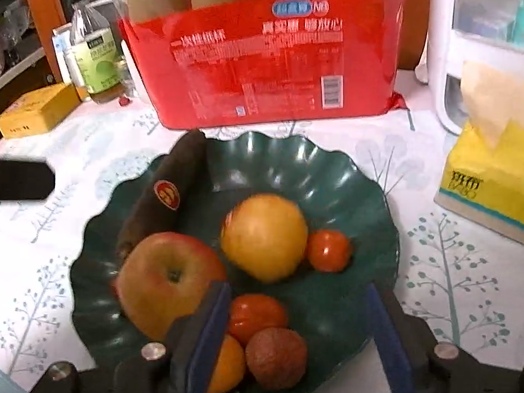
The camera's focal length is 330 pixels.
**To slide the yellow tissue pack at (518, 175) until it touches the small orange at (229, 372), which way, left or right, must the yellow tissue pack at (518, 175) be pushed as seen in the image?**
left

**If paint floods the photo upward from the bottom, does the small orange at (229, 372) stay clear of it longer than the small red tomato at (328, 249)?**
no

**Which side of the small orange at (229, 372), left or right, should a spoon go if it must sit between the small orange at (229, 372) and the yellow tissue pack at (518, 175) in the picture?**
right

